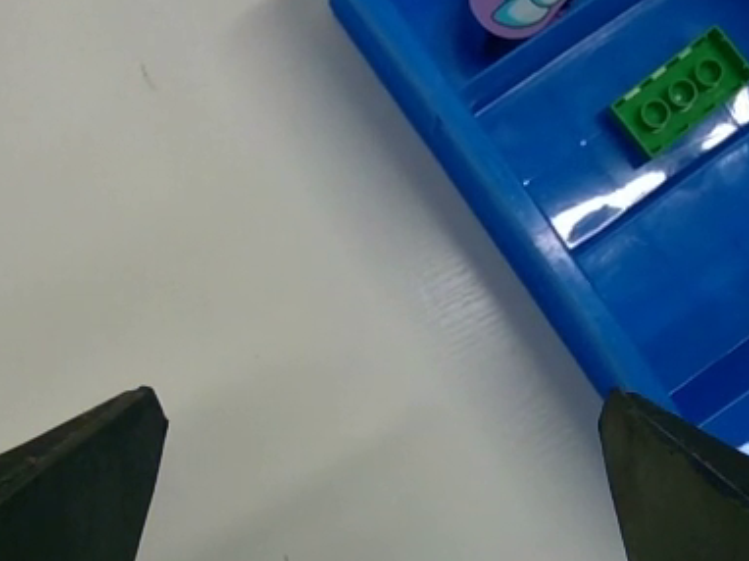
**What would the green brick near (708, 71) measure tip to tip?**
About 0.063 metres

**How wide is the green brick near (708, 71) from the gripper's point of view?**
About 0.031 metres

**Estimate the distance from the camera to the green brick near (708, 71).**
About 0.358 metres

